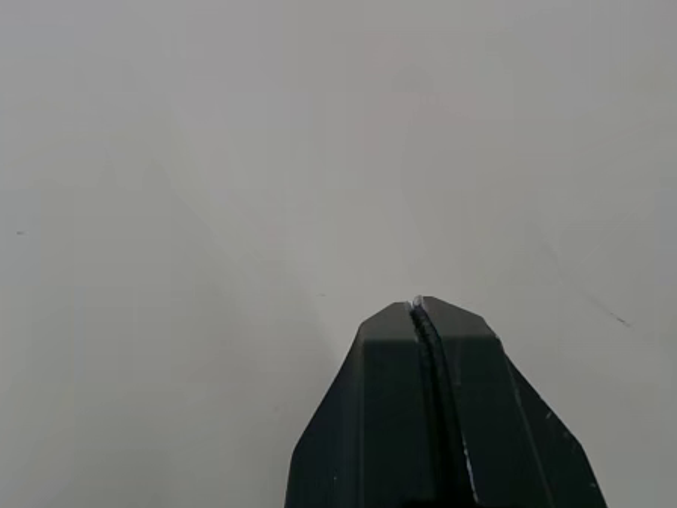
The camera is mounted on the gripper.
- From this vantage point, how far off is the spot at (x=204, y=310)? Tell me briefly.
- Estimated at 141 millimetres.
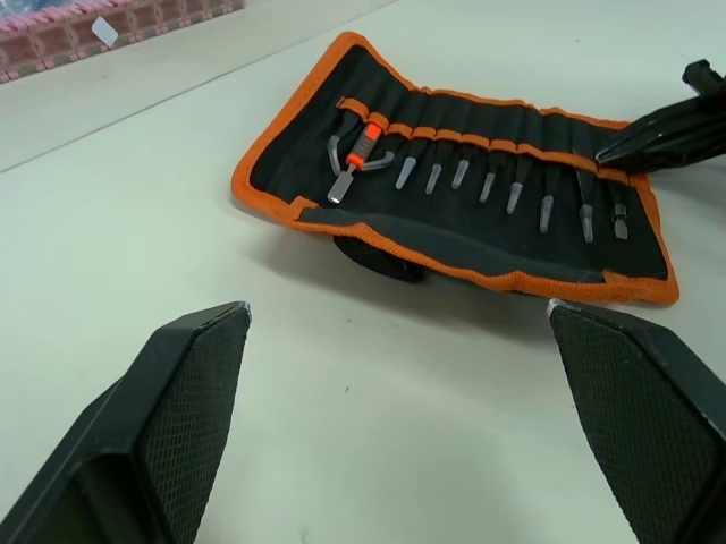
- From this vantage point, how far off is the spot at (x=524, y=175)? Tell me briefly.
- Estimated at 244 millimetres.
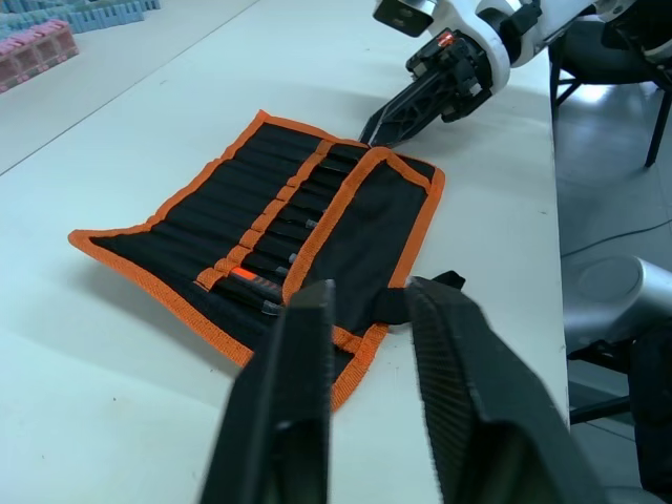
- From this vantage point, how far off is the spot at (x=97, y=36)? Tell me briefly.
- Estimated at 470 millimetres.
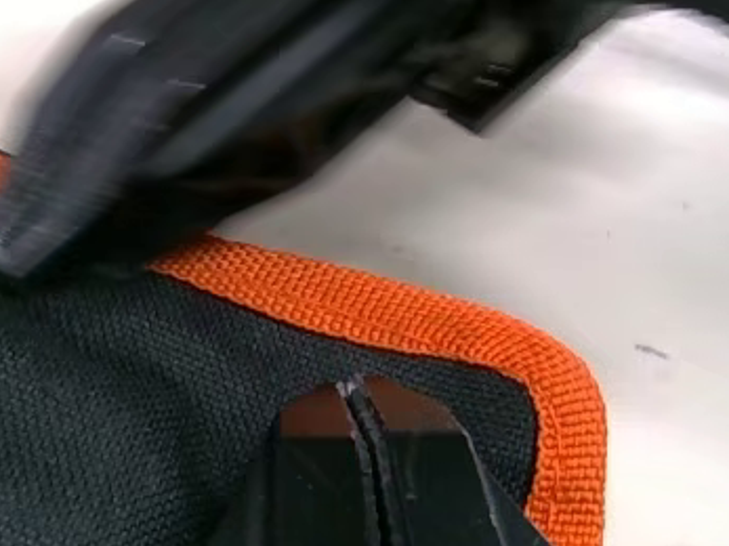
- From this vantage point, how far off is the spot at (x=603, y=433)? Tell me briefly.
- Estimated at 114 millimetres.
